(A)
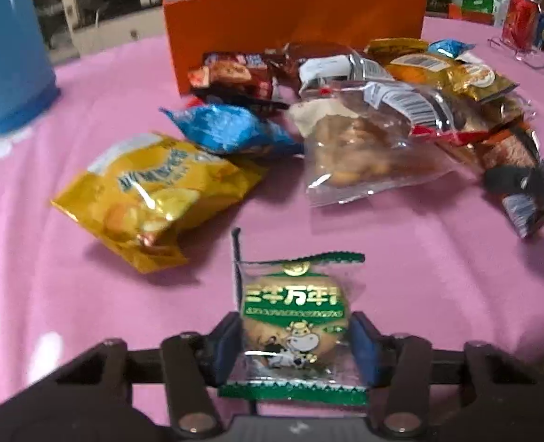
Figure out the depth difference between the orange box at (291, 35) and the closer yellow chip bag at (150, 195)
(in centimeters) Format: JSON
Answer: {"estimate_cm": 14.3}
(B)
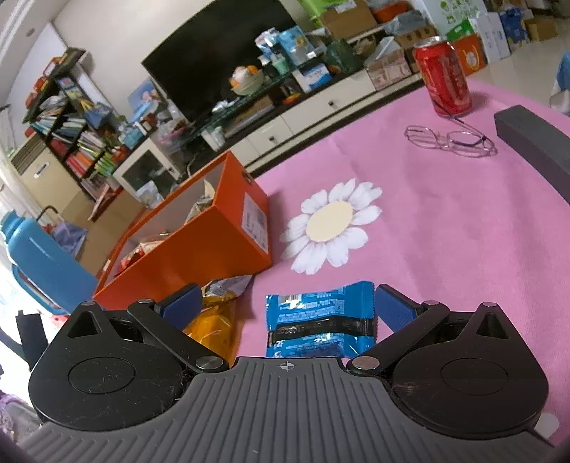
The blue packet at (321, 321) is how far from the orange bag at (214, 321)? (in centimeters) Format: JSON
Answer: {"estimate_cm": 11.8}
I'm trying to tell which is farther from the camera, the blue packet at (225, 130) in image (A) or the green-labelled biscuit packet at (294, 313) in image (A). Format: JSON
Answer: {"estimate": "blue packet"}
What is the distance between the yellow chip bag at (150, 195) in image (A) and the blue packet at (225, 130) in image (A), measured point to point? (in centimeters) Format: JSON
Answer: {"estimate_cm": 6.0}
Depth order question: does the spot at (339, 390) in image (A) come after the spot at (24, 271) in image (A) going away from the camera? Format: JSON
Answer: {"estimate": false}
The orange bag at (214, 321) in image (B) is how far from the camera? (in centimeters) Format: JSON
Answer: {"estimate_cm": 24.9}
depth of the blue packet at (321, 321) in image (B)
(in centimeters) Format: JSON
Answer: {"estimate_cm": 19.2}
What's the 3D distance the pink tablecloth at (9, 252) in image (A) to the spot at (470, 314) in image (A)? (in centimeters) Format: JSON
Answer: {"estimate_cm": 30.4}
